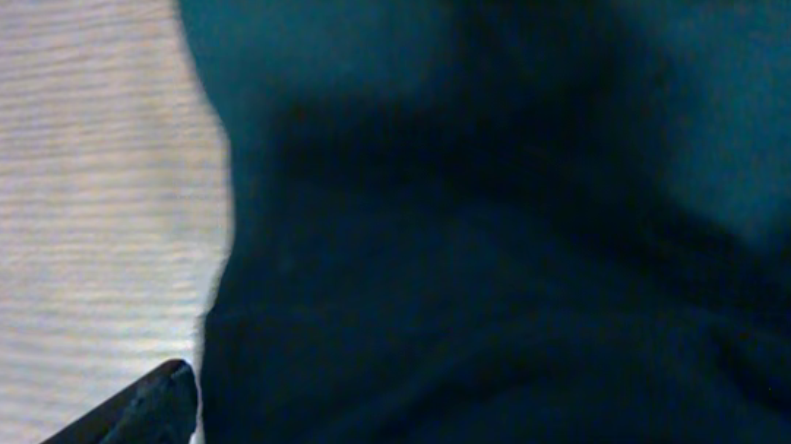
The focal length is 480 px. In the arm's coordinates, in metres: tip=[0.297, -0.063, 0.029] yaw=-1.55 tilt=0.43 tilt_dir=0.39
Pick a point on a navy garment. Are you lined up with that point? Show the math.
Navy garment: pixel (521, 291)
Where the gripper would land: (383, 327)
Gap right in the image ≈ 0.037 m
Gap up in the image ≈ 0.012 m
Image right, in the arm's axes = (cos(yaw), sin(yaw)) = (cos(-1.55), sin(-1.55)) = (0.021, -1.000)
Image up, in the arm's axes = (-sin(yaw), cos(yaw)) = (1.000, 0.021)
Move = gap right × image right + gap up × image up = 0.037 × (0.021, -1.000) + 0.012 × (1.000, 0.021) = (0.013, -0.037) m
New position = tip + move = (0.297, -0.063) + (0.013, -0.037) = (0.310, -0.100) m
Length of the move = √(0.013² + (-0.037)²) = 0.039 m
Lined up (within 0.02 m)? 0.039 ≥ 0.02, so no
